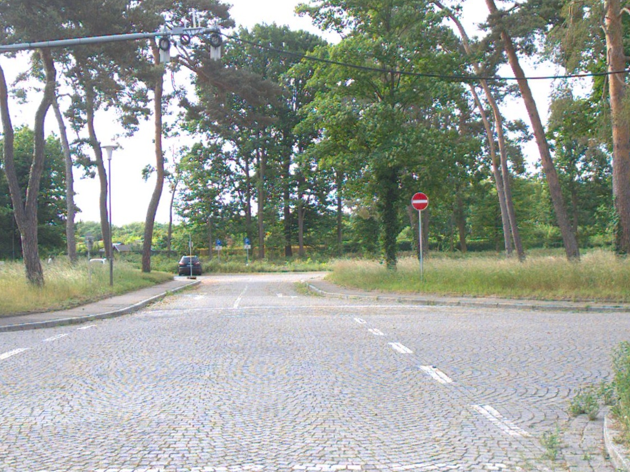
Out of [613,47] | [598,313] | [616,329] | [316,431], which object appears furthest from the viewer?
[613,47]

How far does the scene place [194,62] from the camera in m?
48.1

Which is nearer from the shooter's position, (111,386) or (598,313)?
(111,386)

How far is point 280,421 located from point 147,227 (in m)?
44.8

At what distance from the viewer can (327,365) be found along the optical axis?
1195cm

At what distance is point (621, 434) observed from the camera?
6670mm

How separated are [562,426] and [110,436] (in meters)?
3.91

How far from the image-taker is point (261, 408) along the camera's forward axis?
8800 millimetres

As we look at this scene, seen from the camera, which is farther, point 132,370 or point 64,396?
point 132,370

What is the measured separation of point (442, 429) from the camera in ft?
25.0

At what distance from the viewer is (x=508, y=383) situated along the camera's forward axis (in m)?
10.2

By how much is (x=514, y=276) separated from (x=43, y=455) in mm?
22284

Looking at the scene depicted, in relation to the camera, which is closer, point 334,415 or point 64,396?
point 334,415

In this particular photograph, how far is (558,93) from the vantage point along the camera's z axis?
90.6ft

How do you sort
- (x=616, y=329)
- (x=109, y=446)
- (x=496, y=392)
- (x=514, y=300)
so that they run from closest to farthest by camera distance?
1. (x=109, y=446)
2. (x=496, y=392)
3. (x=616, y=329)
4. (x=514, y=300)

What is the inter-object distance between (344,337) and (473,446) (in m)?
8.84

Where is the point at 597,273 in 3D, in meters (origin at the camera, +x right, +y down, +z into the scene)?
(8.09, 1.02, 26.09)

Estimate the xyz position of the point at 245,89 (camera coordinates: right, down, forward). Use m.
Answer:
(-3.69, -7.40, 47.34)

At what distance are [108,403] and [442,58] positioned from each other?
2954cm

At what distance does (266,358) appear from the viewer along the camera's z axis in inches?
496

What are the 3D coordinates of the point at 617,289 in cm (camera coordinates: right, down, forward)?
(841, 142, 2535)

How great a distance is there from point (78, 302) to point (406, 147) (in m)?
13.2

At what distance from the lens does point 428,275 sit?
31.1 m
